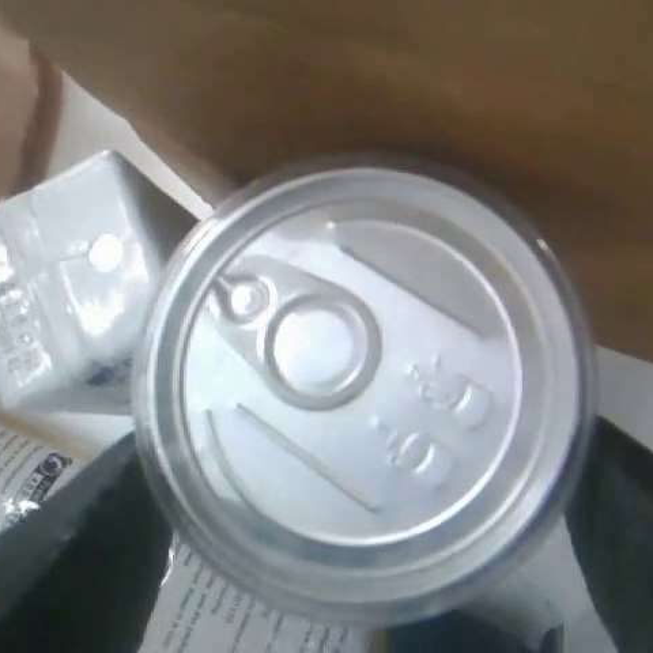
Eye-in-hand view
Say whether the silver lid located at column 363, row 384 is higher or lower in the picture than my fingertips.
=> Higher
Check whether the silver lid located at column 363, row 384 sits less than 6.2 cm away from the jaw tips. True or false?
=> True
